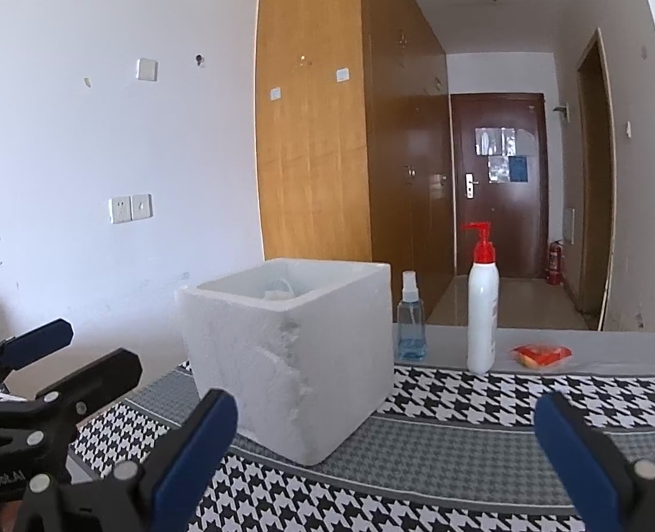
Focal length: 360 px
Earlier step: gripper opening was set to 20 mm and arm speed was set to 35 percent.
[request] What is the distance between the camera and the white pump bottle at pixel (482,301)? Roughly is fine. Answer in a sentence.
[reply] The white pump bottle at pixel (482,301) sits about 16 inches away.
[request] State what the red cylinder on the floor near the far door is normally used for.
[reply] Putting out fires
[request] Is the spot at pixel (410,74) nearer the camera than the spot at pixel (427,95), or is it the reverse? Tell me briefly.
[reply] Going with the spot at pixel (410,74).
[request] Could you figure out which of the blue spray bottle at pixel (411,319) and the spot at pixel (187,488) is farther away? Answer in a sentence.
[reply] It's the blue spray bottle at pixel (411,319).
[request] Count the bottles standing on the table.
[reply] Two bottles
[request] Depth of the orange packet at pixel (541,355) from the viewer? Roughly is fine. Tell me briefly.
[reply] Maybe 16 inches.
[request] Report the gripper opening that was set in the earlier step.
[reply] The gripper opening was set to 20 mm.
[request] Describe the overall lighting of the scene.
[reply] Bright and even
